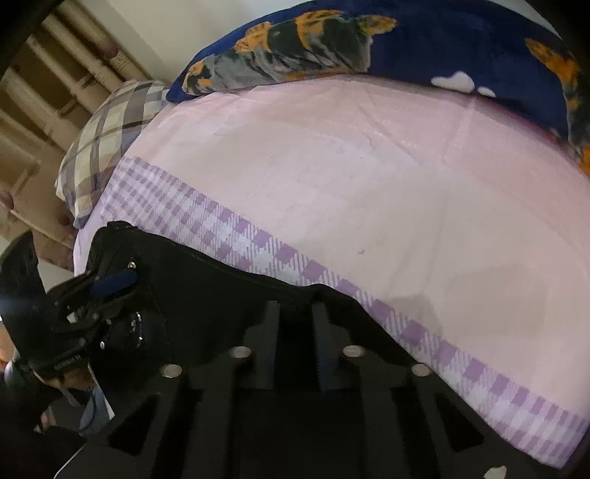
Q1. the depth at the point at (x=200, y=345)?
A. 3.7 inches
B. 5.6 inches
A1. B

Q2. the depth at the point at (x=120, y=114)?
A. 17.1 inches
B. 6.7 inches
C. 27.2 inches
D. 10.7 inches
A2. A

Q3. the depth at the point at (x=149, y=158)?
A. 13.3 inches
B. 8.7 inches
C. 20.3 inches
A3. A

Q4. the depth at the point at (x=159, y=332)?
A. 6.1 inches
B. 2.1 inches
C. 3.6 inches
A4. A

